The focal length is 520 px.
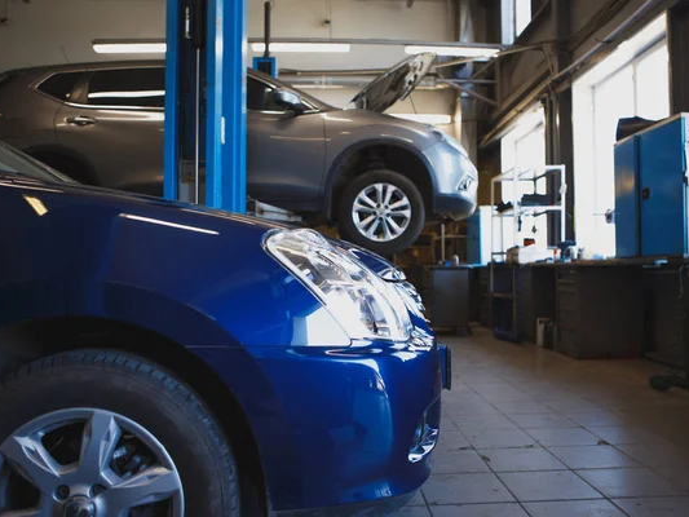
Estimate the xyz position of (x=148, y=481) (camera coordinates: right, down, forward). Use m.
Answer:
(-0.39, 0.44, 1.04)

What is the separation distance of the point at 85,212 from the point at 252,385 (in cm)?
52

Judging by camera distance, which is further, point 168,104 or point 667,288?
point 667,288

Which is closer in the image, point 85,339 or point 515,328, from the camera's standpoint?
point 85,339

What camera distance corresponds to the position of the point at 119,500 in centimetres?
104

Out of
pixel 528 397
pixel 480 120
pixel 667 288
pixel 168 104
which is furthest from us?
pixel 480 120

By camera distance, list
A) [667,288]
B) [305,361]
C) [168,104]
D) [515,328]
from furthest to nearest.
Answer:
[515,328] > [667,288] > [168,104] > [305,361]

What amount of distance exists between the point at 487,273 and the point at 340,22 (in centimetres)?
557

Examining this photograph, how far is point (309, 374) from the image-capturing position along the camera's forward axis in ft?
3.53

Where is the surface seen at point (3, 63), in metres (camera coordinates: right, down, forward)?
(-6.35, -3.62, 9.90)

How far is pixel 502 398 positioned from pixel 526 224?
17.4ft

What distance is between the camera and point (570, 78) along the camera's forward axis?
23.8 ft

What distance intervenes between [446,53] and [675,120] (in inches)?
186

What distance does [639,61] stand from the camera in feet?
20.5

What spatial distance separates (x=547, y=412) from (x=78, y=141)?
3.76 metres

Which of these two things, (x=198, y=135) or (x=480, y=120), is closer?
(x=198, y=135)

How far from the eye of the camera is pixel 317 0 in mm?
9845

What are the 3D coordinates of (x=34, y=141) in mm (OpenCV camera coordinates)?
(-2290, -865, 3923)

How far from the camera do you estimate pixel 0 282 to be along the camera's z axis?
3.57 ft

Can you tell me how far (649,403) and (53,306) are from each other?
353 cm

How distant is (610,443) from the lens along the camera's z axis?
8.44 ft

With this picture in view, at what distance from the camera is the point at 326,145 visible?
4.07 m

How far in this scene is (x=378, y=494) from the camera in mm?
1106
